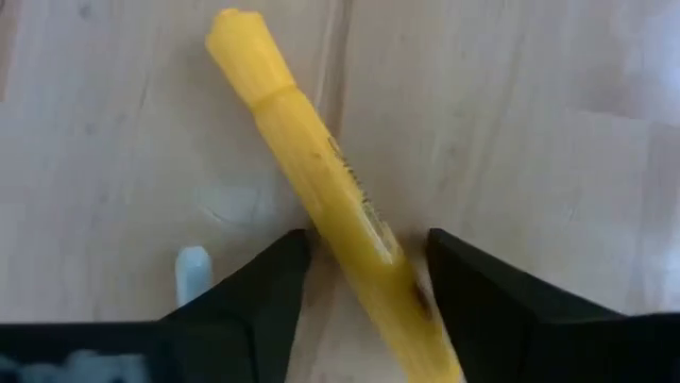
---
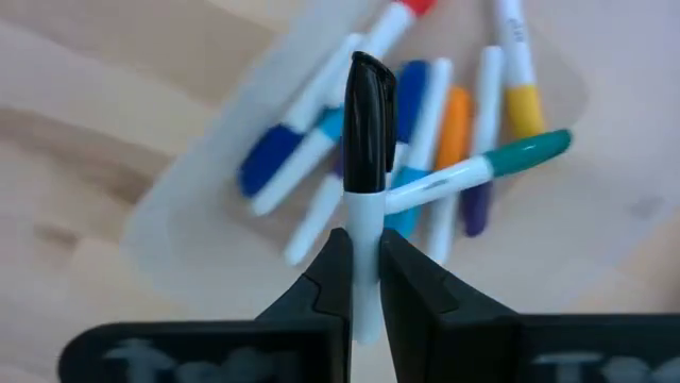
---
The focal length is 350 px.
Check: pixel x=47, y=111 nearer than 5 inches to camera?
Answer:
no
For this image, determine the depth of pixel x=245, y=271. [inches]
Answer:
about 7.2 inches
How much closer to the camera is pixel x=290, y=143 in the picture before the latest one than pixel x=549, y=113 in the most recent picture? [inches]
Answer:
3.2 inches
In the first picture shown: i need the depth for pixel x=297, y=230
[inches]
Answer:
about 3.9 inches
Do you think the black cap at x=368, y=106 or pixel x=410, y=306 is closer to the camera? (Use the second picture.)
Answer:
pixel x=410, y=306
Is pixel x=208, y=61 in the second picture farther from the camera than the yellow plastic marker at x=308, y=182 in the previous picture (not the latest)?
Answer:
yes
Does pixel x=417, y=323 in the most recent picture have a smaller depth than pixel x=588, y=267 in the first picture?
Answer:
yes
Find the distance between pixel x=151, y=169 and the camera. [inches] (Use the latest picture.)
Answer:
about 6.8 inches
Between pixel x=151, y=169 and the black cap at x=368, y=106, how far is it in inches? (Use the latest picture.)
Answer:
about 5.1 inches
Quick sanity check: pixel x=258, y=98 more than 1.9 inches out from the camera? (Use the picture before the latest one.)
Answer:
yes
